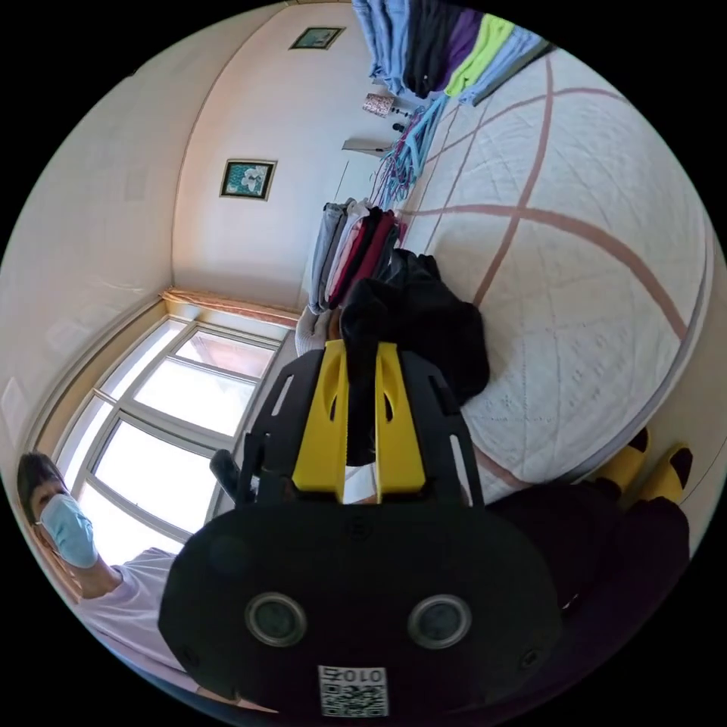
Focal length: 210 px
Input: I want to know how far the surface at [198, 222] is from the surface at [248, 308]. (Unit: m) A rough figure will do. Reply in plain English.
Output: Around 1.3 m, point to point.
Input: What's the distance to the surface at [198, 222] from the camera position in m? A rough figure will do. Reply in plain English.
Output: Looks like 1.7 m.
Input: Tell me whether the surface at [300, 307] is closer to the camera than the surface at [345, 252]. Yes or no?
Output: no
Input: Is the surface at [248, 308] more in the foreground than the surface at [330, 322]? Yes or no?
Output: no
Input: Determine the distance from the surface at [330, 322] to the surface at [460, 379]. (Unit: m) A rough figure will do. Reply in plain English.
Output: Best guess: 0.8 m.
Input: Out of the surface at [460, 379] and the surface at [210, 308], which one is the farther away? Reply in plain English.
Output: Probably the surface at [210, 308].
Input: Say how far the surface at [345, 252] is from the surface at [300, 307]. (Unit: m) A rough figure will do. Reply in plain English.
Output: Somewhere around 2.2 m.
